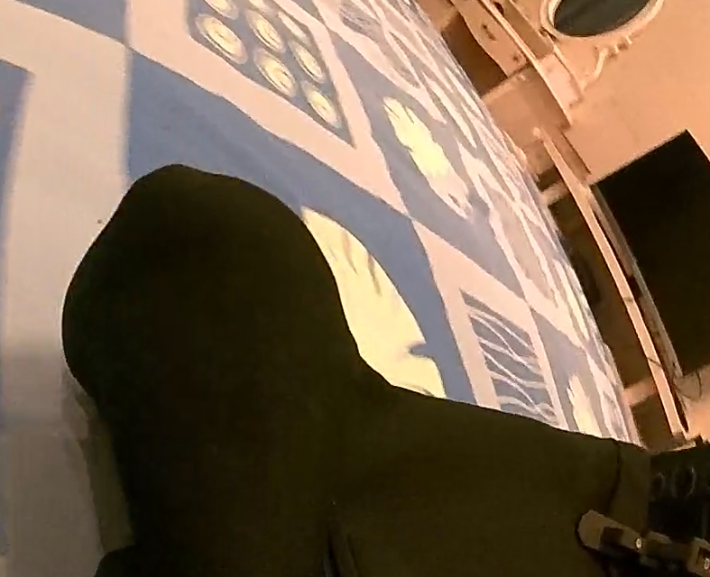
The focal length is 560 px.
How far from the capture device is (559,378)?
54.0 cm

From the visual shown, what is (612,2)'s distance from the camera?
2.42 metres

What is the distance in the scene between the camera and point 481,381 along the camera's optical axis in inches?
13.40

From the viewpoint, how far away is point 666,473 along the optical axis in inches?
13.05

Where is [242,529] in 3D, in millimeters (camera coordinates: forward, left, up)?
(78, 16, -37)

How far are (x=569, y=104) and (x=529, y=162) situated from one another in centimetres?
45.6

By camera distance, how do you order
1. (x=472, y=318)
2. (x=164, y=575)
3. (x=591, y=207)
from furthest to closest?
(x=591, y=207)
(x=472, y=318)
(x=164, y=575)

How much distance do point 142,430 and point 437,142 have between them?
55.5 cm

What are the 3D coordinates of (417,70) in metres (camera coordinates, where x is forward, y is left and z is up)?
(0.768, -0.101, 0.319)

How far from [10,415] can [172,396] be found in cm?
4.8

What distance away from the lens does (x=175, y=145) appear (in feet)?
0.67

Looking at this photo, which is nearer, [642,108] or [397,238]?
[397,238]

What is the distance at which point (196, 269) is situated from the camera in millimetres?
93

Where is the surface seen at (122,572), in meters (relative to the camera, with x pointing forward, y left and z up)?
(0.077, 0.038, -0.047)

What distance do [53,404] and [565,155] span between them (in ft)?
7.85

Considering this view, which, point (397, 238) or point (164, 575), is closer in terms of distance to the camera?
point (164, 575)

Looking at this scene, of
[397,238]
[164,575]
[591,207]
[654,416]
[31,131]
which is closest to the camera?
[164,575]

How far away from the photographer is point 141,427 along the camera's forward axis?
0.282ft

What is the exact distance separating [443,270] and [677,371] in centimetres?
166.6

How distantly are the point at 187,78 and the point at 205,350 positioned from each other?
192 millimetres

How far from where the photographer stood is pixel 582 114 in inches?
94.21

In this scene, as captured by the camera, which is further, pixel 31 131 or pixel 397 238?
pixel 397 238

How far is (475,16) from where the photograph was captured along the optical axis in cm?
248.0
